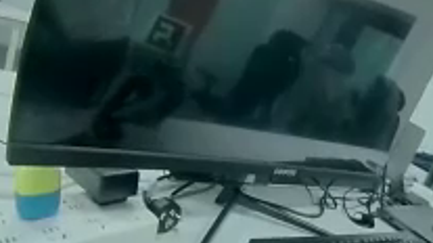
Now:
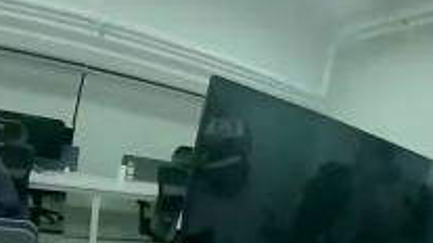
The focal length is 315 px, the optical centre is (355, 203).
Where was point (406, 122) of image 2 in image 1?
hidden
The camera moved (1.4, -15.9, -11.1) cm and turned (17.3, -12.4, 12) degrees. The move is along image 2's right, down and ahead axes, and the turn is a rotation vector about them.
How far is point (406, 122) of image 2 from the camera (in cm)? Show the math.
Match in image 1: hidden, so can't triangulate
Depth ≈ 315.0 cm
